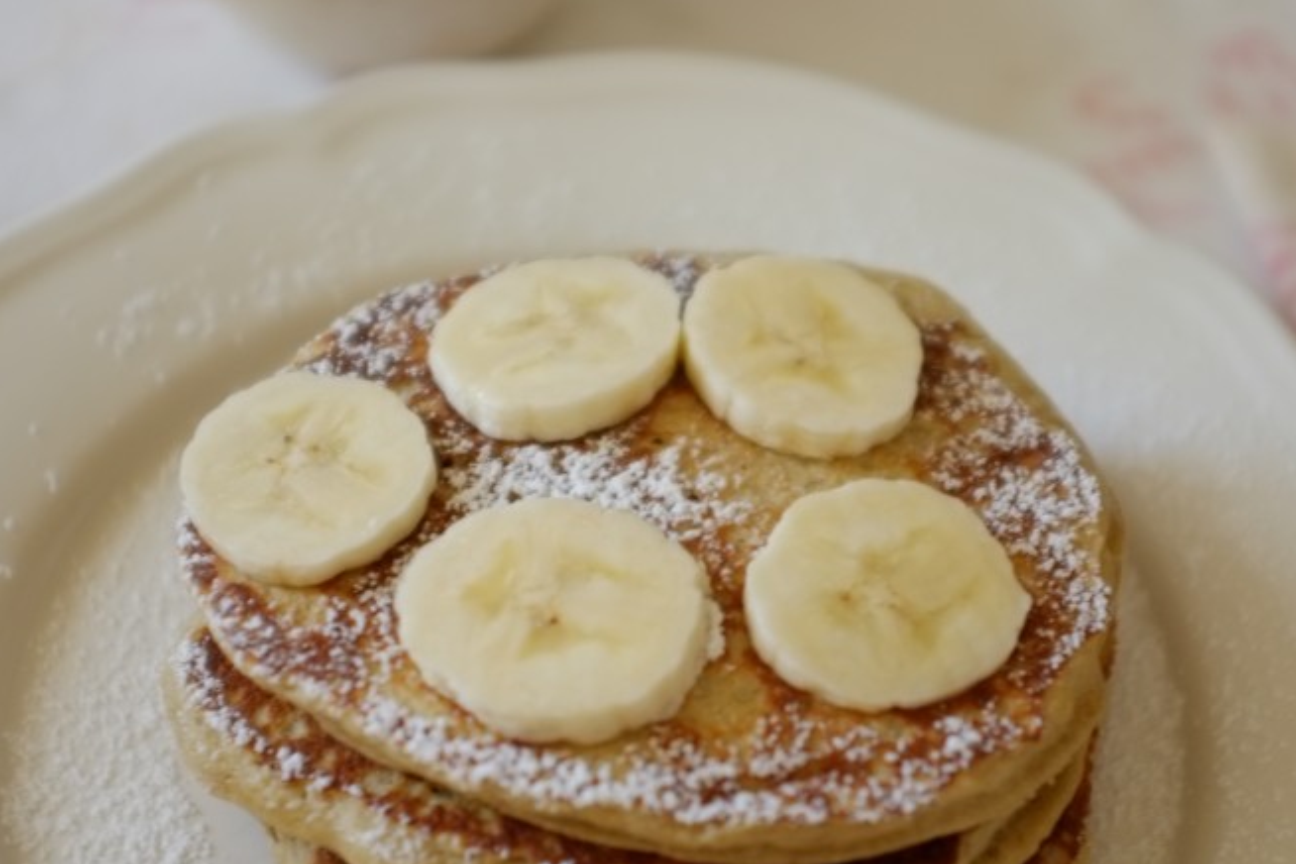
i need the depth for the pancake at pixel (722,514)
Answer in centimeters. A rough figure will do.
About 29 cm.
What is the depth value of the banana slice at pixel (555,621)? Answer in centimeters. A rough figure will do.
About 27 cm.
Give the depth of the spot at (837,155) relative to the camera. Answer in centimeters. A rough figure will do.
About 36 cm.
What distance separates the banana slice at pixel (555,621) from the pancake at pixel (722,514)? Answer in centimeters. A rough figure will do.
About 3 cm.
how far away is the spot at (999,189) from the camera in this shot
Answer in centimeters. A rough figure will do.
About 36 cm.
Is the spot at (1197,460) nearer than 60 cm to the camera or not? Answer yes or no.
Yes.
